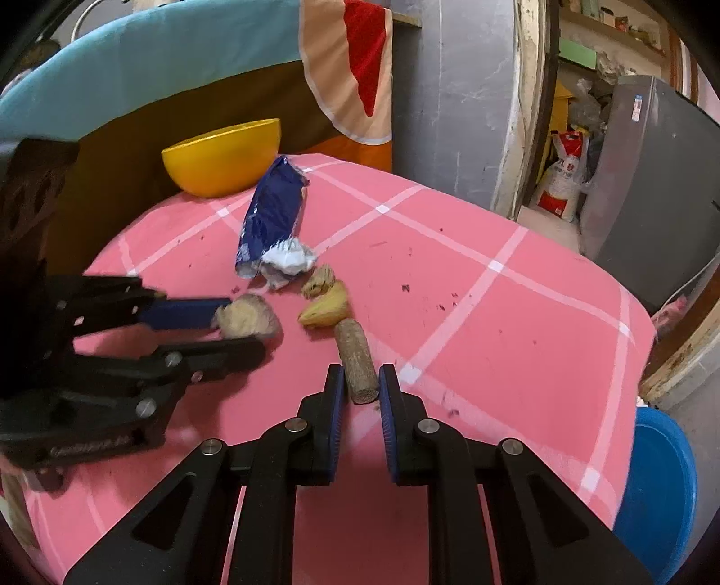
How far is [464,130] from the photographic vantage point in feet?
1.60

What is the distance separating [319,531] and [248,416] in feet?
0.20

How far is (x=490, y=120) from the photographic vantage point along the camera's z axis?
17.09 inches

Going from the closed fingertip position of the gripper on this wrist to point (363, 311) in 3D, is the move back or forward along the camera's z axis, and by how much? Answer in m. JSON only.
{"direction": "forward", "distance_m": 0.029}

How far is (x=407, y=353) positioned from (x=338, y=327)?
0.123ft

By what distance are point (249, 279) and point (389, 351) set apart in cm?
10.6

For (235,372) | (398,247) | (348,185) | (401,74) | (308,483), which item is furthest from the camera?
(401,74)

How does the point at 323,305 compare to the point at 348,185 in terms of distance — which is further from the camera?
the point at 348,185

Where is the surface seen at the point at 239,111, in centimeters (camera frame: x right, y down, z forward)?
(-15.4, -24.7, 27.7)

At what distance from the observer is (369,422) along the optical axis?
0.11 m

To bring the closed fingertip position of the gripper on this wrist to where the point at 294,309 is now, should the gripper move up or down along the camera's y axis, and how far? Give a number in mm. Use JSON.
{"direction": "up", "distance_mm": 31}

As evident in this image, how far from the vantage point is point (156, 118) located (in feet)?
0.63

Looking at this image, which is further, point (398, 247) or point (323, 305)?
point (398, 247)

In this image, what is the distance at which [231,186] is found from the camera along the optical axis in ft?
0.80

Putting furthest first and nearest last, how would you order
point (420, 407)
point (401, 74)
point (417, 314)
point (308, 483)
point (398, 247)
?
point (401, 74), point (398, 247), point (417, 314), point (420, 407), point (308, 483)

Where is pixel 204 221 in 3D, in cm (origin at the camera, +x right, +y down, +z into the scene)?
(-14.2, -7.3, 22.1)

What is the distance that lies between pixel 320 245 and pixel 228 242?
0.08 m

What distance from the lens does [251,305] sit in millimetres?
142

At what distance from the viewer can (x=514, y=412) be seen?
0.347 ft

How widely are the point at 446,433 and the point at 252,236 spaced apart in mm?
151

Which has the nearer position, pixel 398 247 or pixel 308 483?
pixel 308 483

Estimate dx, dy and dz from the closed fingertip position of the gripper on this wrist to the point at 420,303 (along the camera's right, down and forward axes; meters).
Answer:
(0.036, -0.034, 0.032)

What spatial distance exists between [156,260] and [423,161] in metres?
0.61

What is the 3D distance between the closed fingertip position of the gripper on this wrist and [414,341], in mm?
35

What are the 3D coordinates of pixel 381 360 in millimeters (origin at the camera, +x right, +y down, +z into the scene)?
(12, 30, 136)

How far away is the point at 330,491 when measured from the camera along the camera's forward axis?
0.09 meters

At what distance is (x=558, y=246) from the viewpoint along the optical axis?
0.619 ft
